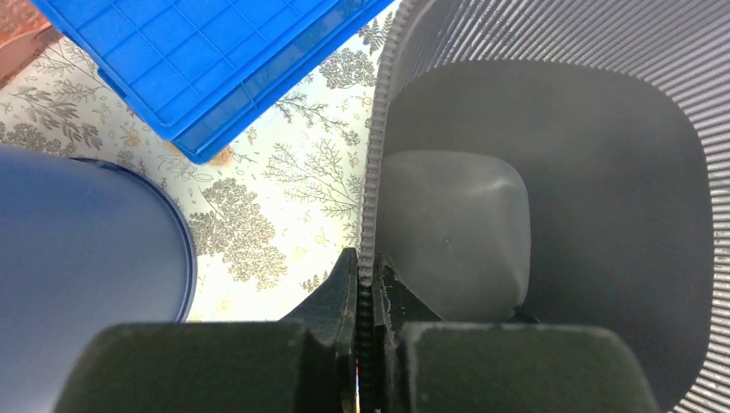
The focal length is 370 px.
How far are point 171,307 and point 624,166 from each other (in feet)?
1.302

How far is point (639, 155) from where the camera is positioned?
0.219 meters

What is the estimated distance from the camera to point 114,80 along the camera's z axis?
0.322 meters

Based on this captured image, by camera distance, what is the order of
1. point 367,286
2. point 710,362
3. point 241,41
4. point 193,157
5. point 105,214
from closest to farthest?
point 367,286 → point 710,362 → point 105,214 → point 241,41 → point 193,157

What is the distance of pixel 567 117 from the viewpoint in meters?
0.234

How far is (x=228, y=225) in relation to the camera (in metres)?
0.403

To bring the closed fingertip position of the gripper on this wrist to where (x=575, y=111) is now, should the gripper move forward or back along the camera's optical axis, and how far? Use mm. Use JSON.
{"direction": "forward", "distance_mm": 80}

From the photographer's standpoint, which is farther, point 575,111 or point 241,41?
point 241,41

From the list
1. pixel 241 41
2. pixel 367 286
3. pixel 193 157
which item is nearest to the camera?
pixel 367 286

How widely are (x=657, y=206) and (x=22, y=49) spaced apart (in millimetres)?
577

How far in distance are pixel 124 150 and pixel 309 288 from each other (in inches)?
9.85

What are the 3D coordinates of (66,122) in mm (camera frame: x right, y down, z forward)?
(-325, -95, 395)

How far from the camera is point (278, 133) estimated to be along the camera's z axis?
1.364 ft

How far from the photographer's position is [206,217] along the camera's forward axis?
1.317ft

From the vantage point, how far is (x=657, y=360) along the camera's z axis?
0.204 metres

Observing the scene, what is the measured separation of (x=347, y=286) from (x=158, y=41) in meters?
0.341

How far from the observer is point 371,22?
0.437 metres

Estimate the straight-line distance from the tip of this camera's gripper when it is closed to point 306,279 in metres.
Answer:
0.271

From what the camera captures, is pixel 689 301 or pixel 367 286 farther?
pixel 689 301

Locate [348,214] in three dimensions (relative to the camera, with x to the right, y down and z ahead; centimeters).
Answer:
(-2.3, 0.4, 41.6)

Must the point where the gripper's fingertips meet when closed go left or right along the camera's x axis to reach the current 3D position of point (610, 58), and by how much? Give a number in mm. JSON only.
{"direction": "right", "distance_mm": 132}

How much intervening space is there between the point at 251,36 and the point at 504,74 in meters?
0.237

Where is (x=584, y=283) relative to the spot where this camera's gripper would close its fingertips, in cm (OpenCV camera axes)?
(14.6, 3.1, 9.9)

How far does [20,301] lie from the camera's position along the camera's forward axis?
7.75 inches

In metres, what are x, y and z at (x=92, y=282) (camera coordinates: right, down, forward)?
(-0.187, 0.049, 0.249)

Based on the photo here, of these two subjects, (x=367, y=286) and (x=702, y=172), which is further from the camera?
(x=702, y=172)

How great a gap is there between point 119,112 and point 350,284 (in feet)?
1.381
